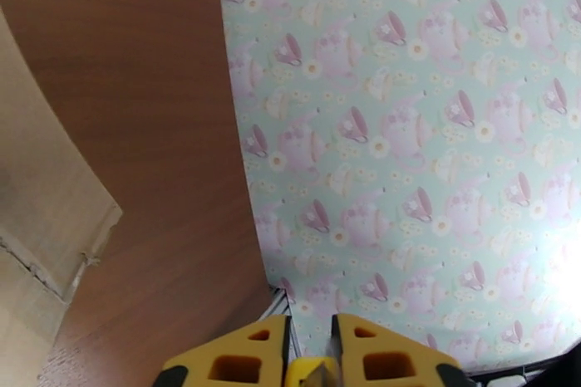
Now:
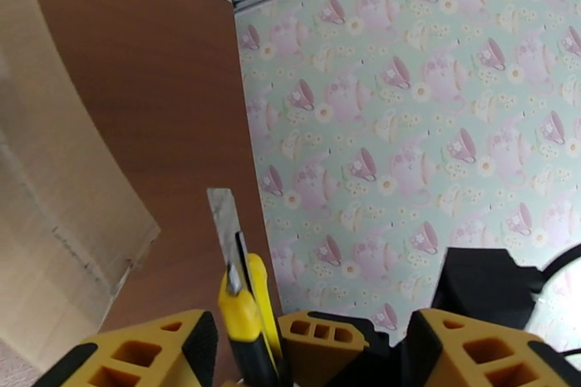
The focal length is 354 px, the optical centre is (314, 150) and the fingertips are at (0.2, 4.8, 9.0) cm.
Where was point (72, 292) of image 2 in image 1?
[15, 302]
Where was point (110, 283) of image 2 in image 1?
[60, 286]
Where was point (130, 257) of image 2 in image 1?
[85, 251]
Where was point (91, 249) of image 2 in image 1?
[34, 246]
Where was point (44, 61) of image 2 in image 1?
out of view
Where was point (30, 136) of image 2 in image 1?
out of view
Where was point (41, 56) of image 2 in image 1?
out of view
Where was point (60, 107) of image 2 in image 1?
out of view
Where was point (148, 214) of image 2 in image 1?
[107, 194]
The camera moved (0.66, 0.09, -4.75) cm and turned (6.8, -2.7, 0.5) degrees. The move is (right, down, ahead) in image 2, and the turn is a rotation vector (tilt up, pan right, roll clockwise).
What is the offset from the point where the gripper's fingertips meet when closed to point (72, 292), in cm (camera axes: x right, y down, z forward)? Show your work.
Match in image 1: (15, 302)
Lens distortion: too large to triangulate
Estimated depth ≈ 13.1 cm
Right of the camera ≈ -12.2 cm
Down from the camera ≈ 7.1 cm
Offset = (right, down, depth) − fingertips = (-12.2, 7.1, 13.1) − (0.2, 4.8, 9.0) = (-12.4, 2.3, 4.1) cm
Between the fingers? no
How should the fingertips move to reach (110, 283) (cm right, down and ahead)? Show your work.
Match in image 1: (60, 286)
Lens distortion: too large to triangulate
Estimated depth ≈ 15.9 cm
Right of the camera ≈ -11.4 cm
Down from the camera ≈ 7.4 cm
Offset = (right, down, depth) − fingertips = (-11.4, 7.4, 15.9) − (0.2, 4.8, 9.0) = (-11.6, 2.6, 6.9) cm
Between the fingers? no
